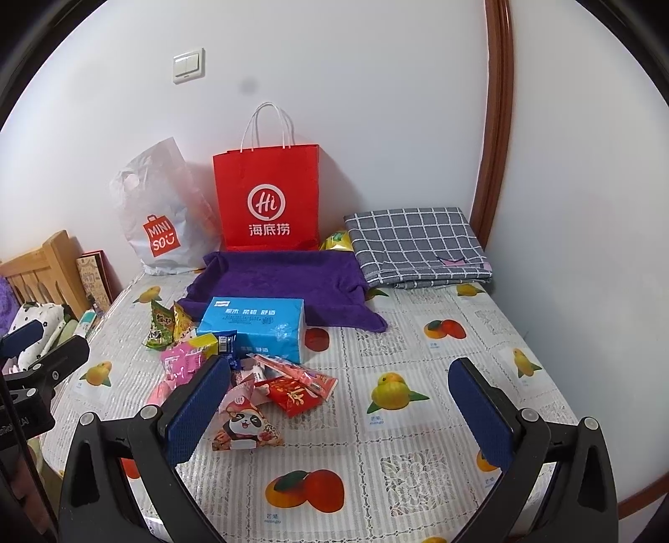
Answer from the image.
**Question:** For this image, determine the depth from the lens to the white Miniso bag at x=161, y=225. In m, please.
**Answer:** 0.482

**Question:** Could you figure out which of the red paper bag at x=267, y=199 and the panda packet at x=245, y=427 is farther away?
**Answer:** red paper bag

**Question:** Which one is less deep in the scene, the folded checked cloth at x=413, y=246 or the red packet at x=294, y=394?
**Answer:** red packet

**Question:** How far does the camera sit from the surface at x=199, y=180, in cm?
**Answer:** 56.3

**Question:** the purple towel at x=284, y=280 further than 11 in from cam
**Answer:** Yes

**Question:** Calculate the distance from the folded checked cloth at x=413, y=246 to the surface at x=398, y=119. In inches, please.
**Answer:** 12.8

